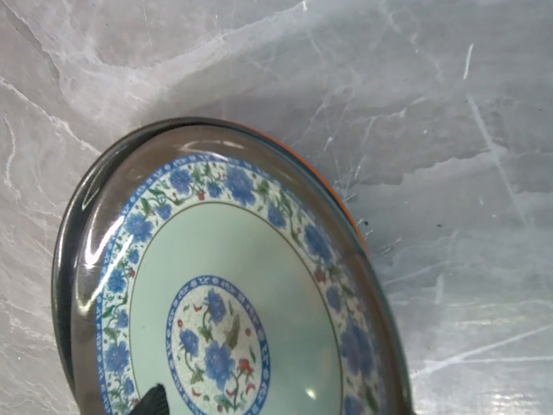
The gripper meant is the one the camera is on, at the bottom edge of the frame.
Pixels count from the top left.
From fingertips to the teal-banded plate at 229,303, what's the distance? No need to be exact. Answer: roughly 3 cm
